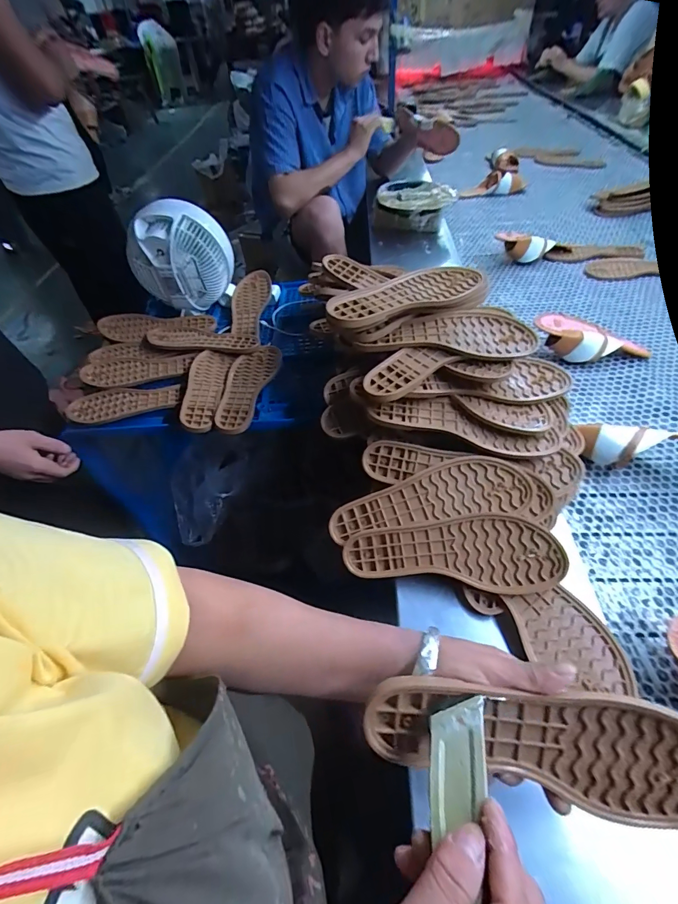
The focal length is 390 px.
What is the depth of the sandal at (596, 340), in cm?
75.9
